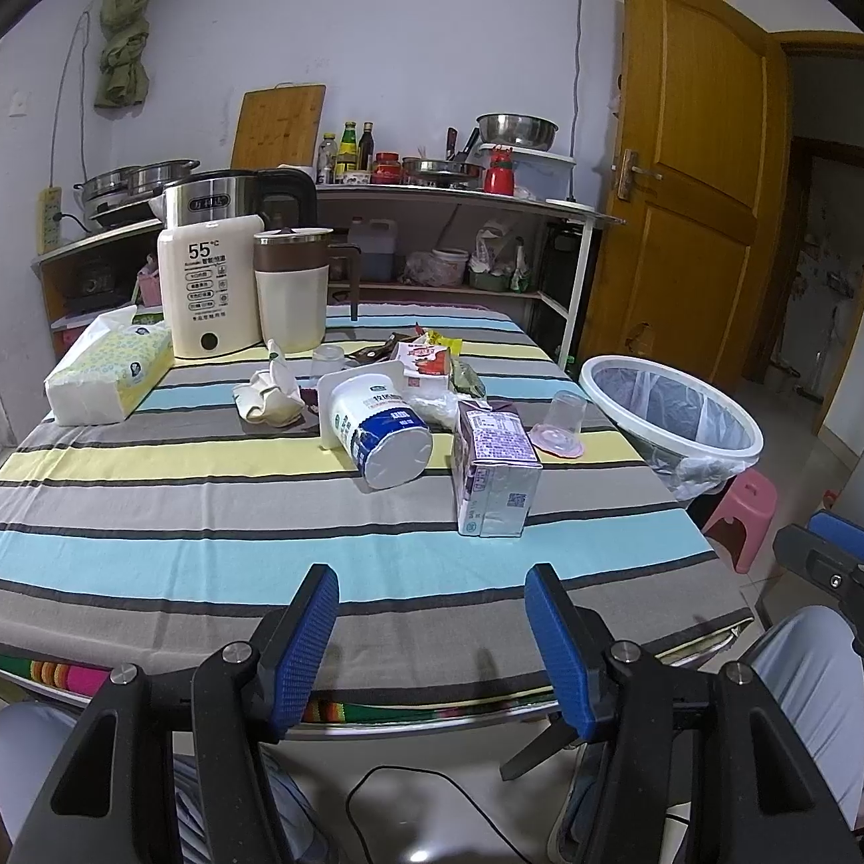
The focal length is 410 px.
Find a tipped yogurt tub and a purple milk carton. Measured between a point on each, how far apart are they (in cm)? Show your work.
Tipped yogurt tub: at (379, 431), depth ≈ 23.0 cm
Purple milk carton: at (492, 466), depth ≈ 20.2 cm
Offset across the image ≈ 6.3 cm
Depth offset = 23.0 − 20.2 = 2.8 cm
Total distance = √(offset across the image² + depth offset²) = √(6.3² + 2.8²) = 6.9 cm
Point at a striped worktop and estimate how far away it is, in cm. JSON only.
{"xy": [174, 553], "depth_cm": 19.3}
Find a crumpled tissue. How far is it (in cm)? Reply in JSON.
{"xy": [266, 398], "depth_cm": 27.4}
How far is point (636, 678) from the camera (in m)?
0.067
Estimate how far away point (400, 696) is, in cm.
14.7
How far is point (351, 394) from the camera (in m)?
0.251
